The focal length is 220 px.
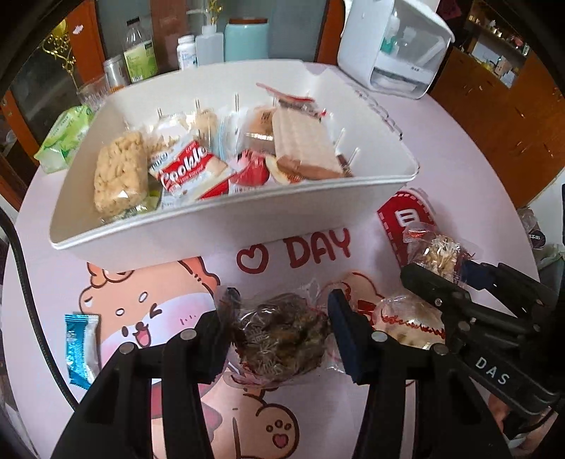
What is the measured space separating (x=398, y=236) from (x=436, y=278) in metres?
0.131

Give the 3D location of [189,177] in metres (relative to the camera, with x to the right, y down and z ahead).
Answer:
(-0.080, -0.054, 0.173)

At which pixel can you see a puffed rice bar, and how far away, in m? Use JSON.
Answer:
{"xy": [120, 177], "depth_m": 0.160}

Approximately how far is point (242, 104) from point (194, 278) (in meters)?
0.259

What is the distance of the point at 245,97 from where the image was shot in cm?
27.0

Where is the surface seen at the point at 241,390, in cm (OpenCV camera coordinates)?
(-3.2, 12.2, 14.4)

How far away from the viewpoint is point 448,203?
26.1cm

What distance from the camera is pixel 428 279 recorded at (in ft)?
0.342

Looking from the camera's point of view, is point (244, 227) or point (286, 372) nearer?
point (286, 372)

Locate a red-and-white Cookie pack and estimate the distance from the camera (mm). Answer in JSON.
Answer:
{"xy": [191, 170], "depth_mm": 176}

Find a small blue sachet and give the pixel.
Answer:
[82, 346]

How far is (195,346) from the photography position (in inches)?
2.80

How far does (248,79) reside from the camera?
24.5 cm

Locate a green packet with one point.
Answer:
(67, 138)

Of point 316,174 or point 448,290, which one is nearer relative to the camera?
point 448,290

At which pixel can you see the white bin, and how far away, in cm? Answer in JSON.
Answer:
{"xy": [230, 226], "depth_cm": 14.9}

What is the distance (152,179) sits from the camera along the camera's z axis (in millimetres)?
200

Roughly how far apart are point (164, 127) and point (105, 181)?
0.323ft

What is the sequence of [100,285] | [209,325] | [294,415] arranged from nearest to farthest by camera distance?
[209,325] → [294,415] → [100,285]

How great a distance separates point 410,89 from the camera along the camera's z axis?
15.54 inches

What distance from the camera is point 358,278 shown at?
197 mm

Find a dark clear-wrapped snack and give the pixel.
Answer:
(283,335)

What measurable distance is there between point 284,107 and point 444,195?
0.271m
